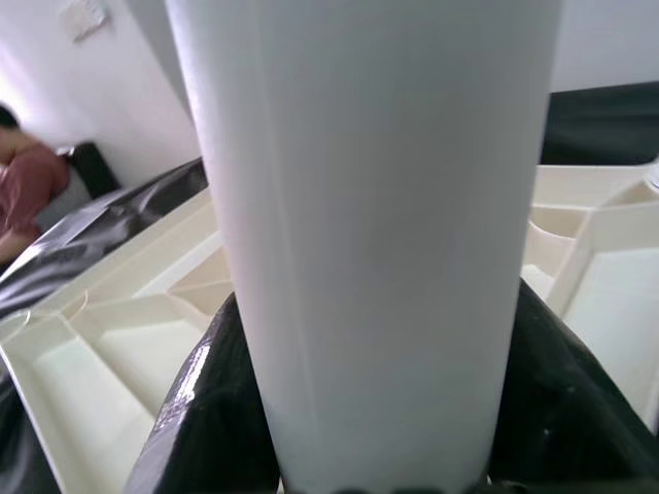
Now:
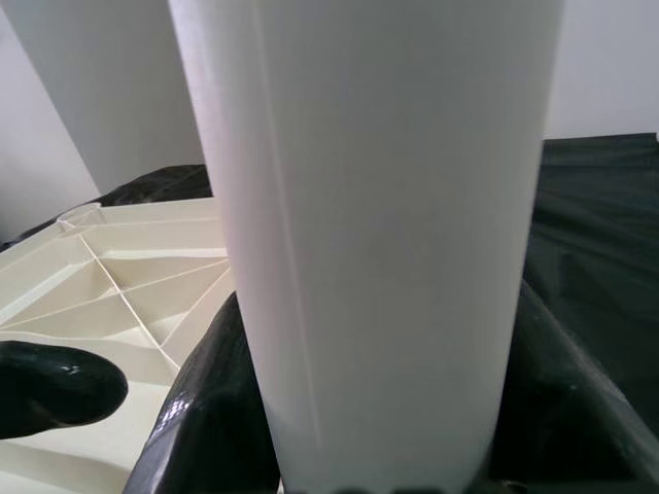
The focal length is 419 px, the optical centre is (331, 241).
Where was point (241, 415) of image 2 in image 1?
on the gripper
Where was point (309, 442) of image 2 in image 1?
moved
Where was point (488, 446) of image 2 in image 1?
on the gripper
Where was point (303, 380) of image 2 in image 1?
moved
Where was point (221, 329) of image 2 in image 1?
on the gripper
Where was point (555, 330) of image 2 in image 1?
on the gripper
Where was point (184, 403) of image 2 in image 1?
on the gripper
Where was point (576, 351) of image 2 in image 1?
on the gripper
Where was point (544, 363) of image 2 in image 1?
on the gripper
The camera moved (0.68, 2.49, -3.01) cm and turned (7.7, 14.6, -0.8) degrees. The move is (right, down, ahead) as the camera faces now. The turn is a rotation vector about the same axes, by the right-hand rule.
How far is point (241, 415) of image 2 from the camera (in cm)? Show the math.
In image 1: it moves with the camera, so can't triangulate
Depth by eye ≈ 5.8 cm
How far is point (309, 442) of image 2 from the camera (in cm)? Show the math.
In image 1: it moved, so can't triangulate
Depth by eye ≈ 5.8 cm
